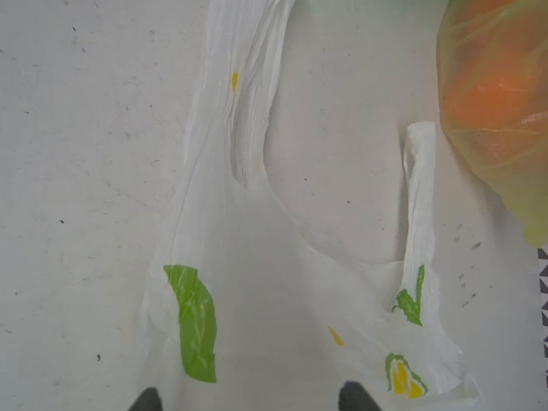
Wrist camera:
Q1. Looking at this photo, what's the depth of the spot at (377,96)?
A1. I'd estimate 29.9cm.

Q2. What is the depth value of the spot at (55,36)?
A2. That's 15.2cm.

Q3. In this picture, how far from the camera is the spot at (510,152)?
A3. About 29.3cm from the camera.

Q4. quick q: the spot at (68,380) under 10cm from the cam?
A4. no

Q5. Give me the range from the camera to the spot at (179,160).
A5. Around 19.0cm.

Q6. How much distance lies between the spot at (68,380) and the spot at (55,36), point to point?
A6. roughly 16.6cm

